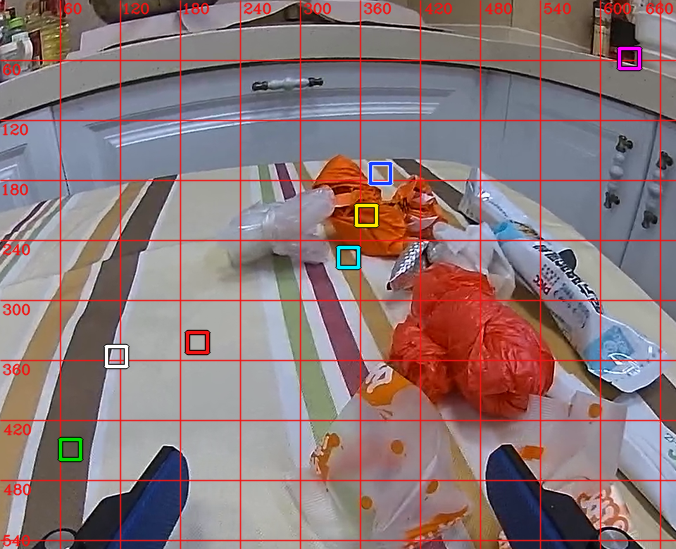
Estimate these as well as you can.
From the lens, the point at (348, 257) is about 28.4cm away.
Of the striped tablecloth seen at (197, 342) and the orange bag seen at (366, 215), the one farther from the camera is the orange bag.
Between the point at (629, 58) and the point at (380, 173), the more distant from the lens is the point at (629, 58).
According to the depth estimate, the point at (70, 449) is 14.6cm from the camera.
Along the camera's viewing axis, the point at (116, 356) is 19.9cm out.
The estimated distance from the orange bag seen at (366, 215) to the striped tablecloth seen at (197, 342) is 13.3cm.
